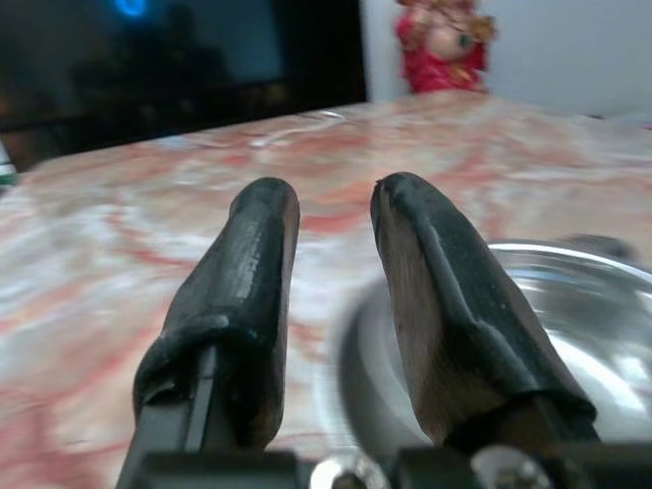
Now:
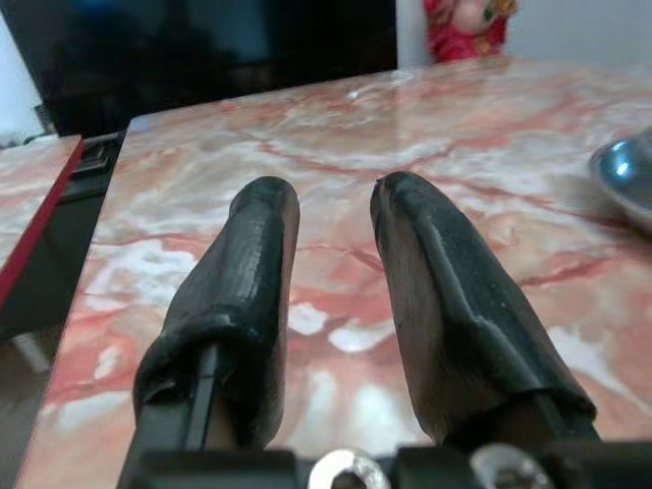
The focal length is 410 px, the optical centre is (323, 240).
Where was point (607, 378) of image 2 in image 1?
out of view
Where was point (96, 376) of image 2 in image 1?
out of view
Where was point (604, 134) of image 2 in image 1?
hidden
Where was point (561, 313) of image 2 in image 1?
out of view
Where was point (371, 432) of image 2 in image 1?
out of view
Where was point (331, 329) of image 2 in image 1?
out of view
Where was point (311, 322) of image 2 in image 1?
out of view
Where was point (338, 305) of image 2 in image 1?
out of view
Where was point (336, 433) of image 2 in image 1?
out of view
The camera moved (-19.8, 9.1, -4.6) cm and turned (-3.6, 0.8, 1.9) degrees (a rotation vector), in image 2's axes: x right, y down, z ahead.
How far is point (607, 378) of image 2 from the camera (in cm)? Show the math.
In image 1: out of view, so can't triangulate
Estimated depth ≈ 18.1 cm
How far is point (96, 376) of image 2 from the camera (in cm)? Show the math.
In image 1: out of view, so can't triangulate
Estimated depth ≈ 22.0 cm
